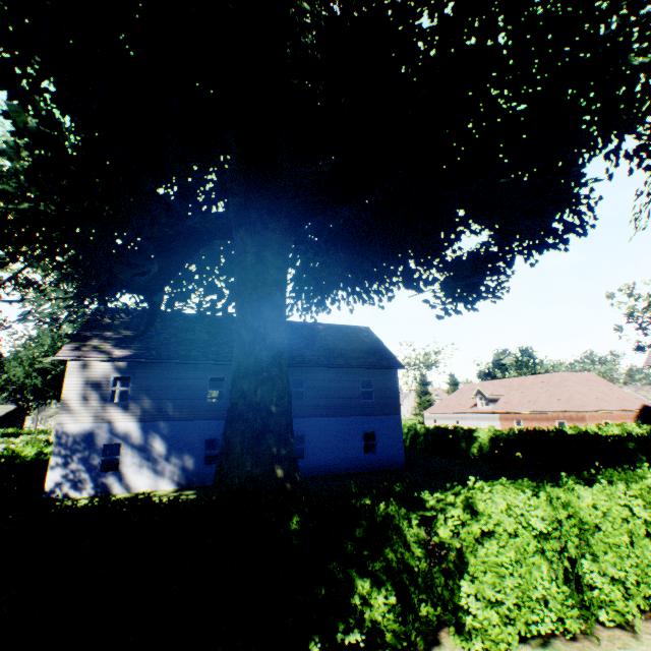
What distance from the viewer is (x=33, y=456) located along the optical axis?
1795cm

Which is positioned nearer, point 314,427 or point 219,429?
point 219,429

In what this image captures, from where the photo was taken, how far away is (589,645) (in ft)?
17.5

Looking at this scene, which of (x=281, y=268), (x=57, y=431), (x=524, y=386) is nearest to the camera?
(x=281, y=268)

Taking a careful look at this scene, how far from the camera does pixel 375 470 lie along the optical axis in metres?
21.6

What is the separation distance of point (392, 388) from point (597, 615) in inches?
687

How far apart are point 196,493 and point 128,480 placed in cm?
391

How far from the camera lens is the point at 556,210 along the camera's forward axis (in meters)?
11.0

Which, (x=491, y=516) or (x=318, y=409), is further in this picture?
(x=318, y=409)

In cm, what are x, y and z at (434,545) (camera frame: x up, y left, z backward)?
(-404, -201, -598)

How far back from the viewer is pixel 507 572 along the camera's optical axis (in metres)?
5.35

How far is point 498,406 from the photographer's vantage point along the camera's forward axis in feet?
134

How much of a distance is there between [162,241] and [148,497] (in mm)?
8512

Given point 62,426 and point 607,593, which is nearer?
point 607,593

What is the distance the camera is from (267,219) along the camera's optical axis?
920 cm

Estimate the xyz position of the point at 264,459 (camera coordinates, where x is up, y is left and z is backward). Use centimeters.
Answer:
(-338, 153, -823)

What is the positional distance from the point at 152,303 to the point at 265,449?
8313mm

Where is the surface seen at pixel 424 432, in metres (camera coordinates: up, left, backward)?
(-11.00, -10.17, -33.38)

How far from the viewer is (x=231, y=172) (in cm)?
903

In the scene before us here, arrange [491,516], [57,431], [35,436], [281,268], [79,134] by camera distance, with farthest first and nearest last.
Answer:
[35,436] → [57,431] → [79,134] → [281,268] → [491,516]

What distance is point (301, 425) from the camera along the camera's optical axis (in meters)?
20.7

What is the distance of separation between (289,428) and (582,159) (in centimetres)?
1276

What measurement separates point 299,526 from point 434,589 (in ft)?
9.60
